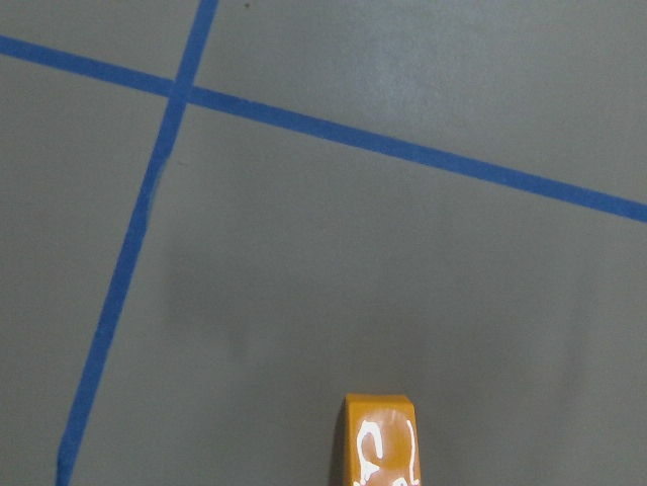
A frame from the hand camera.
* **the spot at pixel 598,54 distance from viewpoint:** 26.3 centimetres
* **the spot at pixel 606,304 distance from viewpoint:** 25.1 centimetres
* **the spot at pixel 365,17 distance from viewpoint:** 26.0 centimetres
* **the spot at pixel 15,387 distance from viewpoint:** 23.6 centimetres
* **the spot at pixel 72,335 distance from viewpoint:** 24.0 centimetres
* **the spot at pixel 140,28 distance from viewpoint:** 25.5 centimetres
